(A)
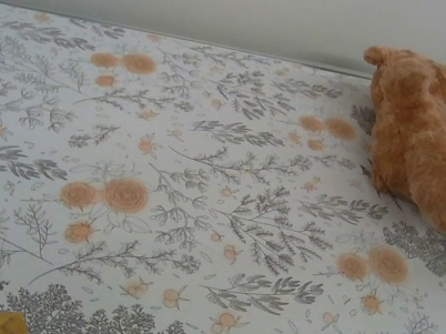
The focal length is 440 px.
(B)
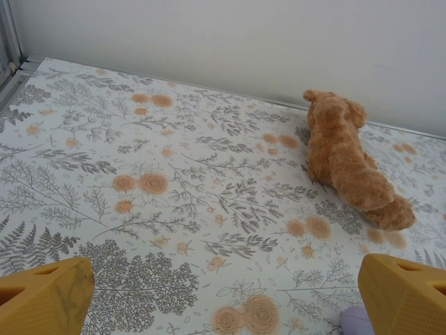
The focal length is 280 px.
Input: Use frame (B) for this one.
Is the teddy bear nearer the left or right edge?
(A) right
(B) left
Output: (A)
